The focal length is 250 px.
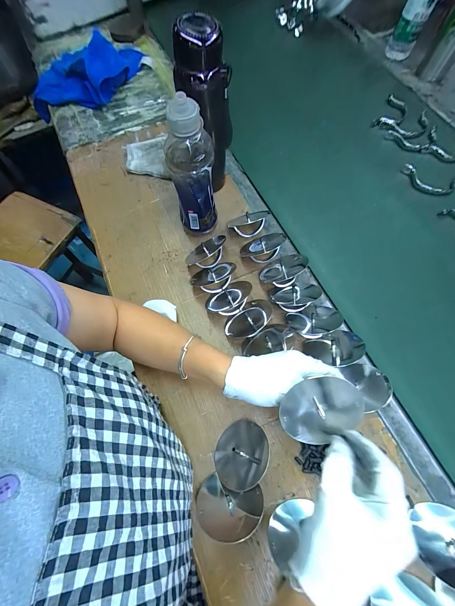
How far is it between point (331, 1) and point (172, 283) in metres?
0.922

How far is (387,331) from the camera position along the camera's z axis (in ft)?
1.489

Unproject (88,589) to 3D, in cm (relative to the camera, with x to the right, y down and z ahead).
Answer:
(-8.4, 17.2, 13.9)

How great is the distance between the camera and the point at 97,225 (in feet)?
1.758

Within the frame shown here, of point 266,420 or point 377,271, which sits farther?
point 377,271

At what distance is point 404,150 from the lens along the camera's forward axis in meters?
0.606

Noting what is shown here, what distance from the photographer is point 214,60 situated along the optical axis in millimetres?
369

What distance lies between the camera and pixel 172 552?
0.195 m

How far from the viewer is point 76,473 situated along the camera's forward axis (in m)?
0.161

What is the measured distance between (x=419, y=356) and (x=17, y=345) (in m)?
0.548

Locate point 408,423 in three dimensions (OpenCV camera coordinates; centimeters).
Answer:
(25.9, 17.6, 37.1)

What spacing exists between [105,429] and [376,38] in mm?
1158

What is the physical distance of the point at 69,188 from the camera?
110.2 cm

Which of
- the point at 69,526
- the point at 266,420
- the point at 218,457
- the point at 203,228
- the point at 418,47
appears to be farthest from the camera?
the point at 418,47

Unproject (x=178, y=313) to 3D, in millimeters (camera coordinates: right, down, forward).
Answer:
(-90, 22, 454)

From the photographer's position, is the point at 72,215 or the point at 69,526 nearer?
the point at 69,526

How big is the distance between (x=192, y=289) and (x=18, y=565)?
1.247 feet

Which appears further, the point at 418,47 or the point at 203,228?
the point at 418,47

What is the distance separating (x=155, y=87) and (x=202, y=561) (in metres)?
0.985

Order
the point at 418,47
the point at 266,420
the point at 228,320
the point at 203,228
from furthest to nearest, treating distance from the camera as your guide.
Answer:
the point at 418,47
the point at 203,228
the point at 228,320
the point at 266,420

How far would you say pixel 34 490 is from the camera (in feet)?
0.449

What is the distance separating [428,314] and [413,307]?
0.025m

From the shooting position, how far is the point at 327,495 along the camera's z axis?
216mm
